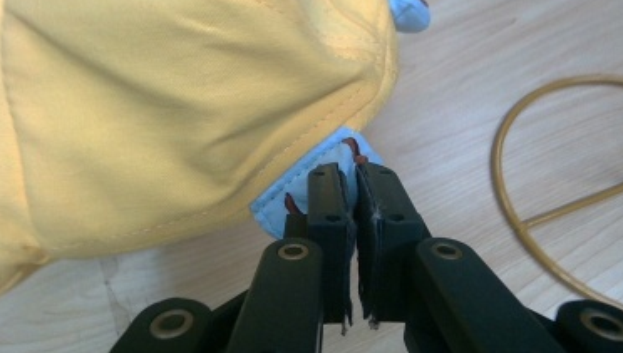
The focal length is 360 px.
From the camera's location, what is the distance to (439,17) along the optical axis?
0.286 metres

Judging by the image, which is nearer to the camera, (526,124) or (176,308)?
(176,308)

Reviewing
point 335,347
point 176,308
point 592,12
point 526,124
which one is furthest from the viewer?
point 592,12

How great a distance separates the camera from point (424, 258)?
0.229 feet

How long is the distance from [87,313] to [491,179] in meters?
0.250

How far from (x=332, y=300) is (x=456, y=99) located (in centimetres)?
20.9

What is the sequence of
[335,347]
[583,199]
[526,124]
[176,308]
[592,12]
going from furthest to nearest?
[592,12] > [526,124] > [583,199] > [335,347] > [176,308]

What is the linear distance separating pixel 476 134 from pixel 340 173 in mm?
160

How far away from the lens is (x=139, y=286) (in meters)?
0.209

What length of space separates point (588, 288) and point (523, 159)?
8.0 centimetres

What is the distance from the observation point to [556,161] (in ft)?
0.732

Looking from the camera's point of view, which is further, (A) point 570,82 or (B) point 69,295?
(A) point 570,82

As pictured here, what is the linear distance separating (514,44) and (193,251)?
0.881 feet

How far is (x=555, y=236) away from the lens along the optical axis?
202mm

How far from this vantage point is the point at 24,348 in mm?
199

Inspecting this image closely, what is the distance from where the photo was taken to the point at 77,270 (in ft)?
0.711

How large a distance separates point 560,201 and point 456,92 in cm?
9.5

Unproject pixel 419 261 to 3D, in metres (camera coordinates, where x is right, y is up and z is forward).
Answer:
(0.021, -0.017, 0.070)

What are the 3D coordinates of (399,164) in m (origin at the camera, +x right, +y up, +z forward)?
(0.056, 0.007, 0.231)

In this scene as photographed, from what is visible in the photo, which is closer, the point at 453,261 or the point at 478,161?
the point at 453,261

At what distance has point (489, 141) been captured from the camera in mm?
233

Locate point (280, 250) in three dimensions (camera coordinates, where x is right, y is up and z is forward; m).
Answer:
(-0.006, -0.015, 0.074)

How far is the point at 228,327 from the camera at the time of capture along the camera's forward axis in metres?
0.066
